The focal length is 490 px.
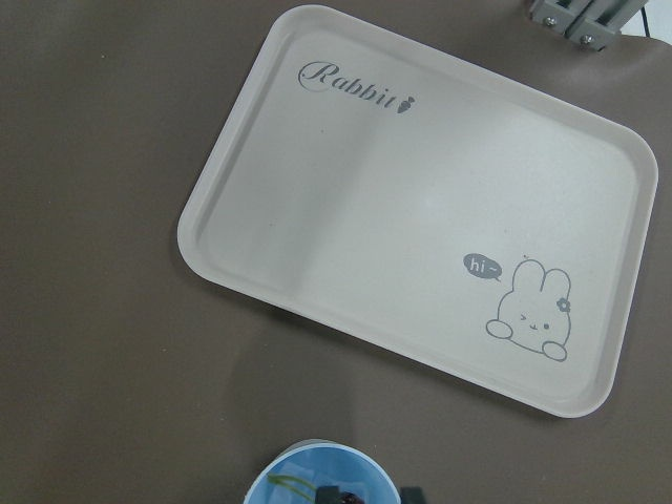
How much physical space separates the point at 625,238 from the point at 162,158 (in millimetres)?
339

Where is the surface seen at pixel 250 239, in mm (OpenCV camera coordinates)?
(-58, -10, 331)

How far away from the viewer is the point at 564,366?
1.097ft

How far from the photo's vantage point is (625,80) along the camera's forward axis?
39.1 centimetres

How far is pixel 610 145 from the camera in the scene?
37.6cm

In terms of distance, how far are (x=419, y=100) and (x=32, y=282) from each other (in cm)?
29.5

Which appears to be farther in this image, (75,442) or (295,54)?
(295,54)

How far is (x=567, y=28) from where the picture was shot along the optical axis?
38.9 cm

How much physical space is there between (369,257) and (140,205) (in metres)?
0.159

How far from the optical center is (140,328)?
31.1 cm

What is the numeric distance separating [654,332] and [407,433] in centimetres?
19.4

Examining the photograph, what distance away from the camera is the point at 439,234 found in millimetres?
346

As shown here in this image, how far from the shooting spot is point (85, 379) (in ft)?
0.988

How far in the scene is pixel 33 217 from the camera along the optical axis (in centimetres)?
31.9

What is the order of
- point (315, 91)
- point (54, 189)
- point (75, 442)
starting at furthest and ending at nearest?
1. point (315, 91)
2. point (54, 189)
3. point (75, 442)

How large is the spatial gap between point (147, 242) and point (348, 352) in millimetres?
151

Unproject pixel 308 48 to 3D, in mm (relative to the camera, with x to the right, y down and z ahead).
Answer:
(-21, -155, 367)

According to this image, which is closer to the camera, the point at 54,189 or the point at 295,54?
the point at 54,189

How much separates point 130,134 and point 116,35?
3.14 inches

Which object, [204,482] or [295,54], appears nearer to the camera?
[204,482]

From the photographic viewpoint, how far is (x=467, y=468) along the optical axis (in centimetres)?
31.4

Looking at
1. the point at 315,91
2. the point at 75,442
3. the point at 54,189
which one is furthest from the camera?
the point at 315,91

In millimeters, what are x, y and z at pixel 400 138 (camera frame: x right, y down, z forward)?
(47, -86, 359)
